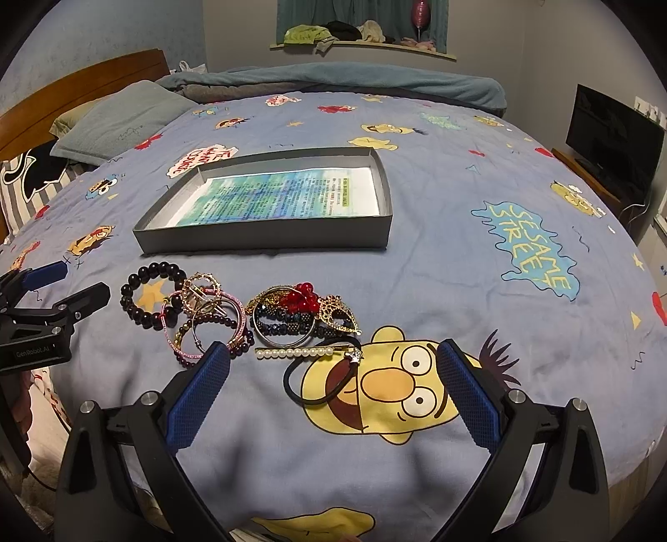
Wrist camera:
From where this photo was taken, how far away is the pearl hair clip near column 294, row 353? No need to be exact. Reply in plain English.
About 179 mm from the camera.
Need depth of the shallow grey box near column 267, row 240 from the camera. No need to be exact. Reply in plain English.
Close to 238 mm.
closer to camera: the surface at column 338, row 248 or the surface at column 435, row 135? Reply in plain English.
That would be the surface at column 338, row 248.
